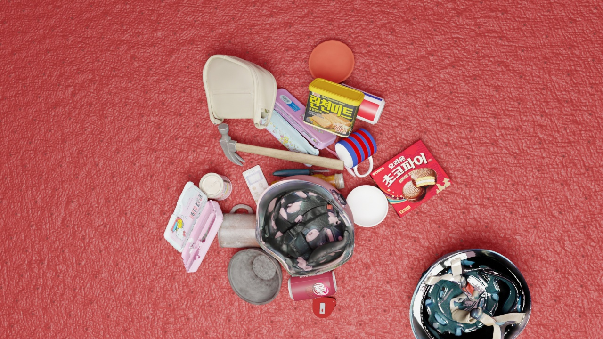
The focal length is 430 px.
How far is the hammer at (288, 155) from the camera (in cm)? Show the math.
Edges: (218, 129), (342, 170)
Physical size across the line of sight: about 33.4 cm
Apparent size = sqrt((342 - 218)^2 + (170 - 129)^2) = 131 px
Depth = focal length * physical size / apparent size = 430 * 33.4 / 131 = 109.6 cm
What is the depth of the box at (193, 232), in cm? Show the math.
Edges: (218, 203), (186, 270)
Physical size across the line of sight: about 19.2 cm
Apparent size = sqrt((218 - 186)^2 + (270 - 203)^2) = 74 px
Depth = focal length * physical size / apparent size = 430 * 19.2 / 74 = 111.6 cm
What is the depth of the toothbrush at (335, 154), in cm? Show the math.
Edges: (326, 147), (355, 176)
Physical size across the line of sight: about 10.7 cm
Apparent size = sqrt((355 - 326)^2 + (176 - 147)^2) = 41 px
Depth = focal length * physical size / apparent size = 430 * 10.7 / 41 = 112.2 cm
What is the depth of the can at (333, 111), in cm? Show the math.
Edges: (307, 100), (356, 117)
Physical size across the line of sight: about 12.9 cm
Apparent size = sqrt((356 - 307)^2 + (117 - 100)^2) = 52 px
Depth = focal length * physical size / apparent size = 430 * 12.9 / 52 = 106.7 cm
